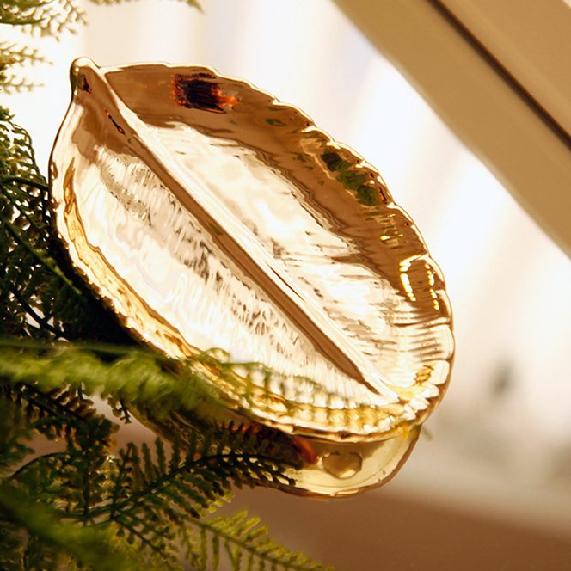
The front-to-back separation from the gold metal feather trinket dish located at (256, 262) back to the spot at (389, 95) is 98 mm.
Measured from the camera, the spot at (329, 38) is 479 mm away.
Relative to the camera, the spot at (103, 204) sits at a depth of 357 mm.
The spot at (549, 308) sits 410 mm from the camera.
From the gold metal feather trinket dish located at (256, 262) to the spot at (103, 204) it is 46 mm.
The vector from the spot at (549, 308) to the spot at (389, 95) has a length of 100 mm.
